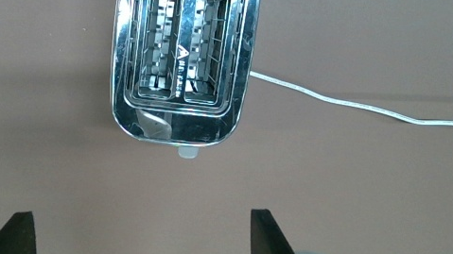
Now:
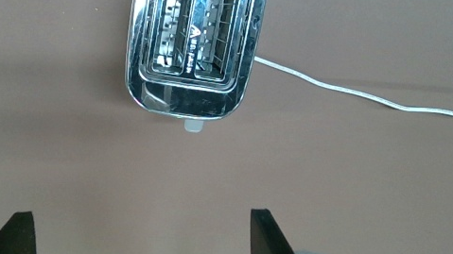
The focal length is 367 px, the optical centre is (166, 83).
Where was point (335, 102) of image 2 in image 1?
[342, 117]
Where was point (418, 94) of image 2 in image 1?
[432, 106]
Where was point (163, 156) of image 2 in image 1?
[160, 180]
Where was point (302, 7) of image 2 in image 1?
[301, 17]
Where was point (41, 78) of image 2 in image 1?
[29, 103]
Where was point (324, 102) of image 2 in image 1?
[331, 118]
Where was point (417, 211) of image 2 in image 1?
[438, 231]
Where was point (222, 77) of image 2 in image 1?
[215, 100]
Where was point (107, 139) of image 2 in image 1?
[101, 164]
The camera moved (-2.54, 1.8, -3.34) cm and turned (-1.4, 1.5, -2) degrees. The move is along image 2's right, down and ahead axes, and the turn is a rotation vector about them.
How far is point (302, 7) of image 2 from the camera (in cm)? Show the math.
Same point in image 1: (301, 17)
Lens distortion: small
Corrected for the turn = (301, 17) rotated by (1.4, -1.5, 2) degrees = (293, 13)
Parallax in x = 293 - 302 = -9 px, too small to triangulate
Depth: about 60.6 cm
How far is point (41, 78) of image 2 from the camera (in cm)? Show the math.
Same point in image 1: (29, 103)
Lens distortion: small
Corrected for the turn = (29, 103) rotated by (1.4, -1.5, 2) degrees = (18, 89)
Parallax in x = 18 - 41 = -23 px
Pixels from centre = 18 - 166 = -148 px
Depth = (focal length * move right - pixels from centre * move ahead) / parallax = (367 * (-2.54) - (-148) * (-3.34)) / (-23) = (-932.18 - 494.32) / (-23) = -1426.5 / (-23) = 62.0 cm
